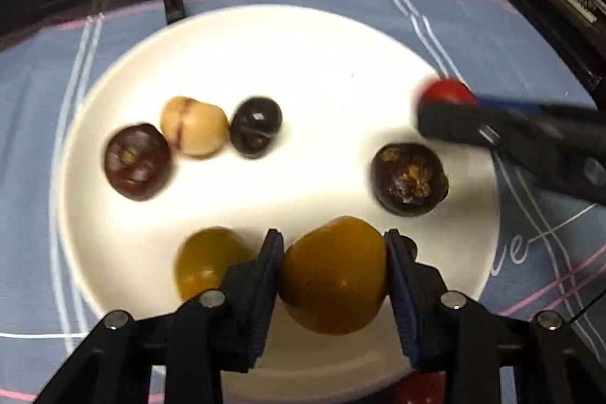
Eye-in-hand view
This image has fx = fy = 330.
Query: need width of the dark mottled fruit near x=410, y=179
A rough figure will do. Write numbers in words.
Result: five centimetres
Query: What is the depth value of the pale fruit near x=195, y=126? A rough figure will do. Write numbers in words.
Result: sixteen centimetres
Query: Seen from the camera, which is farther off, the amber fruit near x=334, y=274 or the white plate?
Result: the white plate
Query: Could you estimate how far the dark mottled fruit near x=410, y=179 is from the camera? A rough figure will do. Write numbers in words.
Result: eighteen centimetres
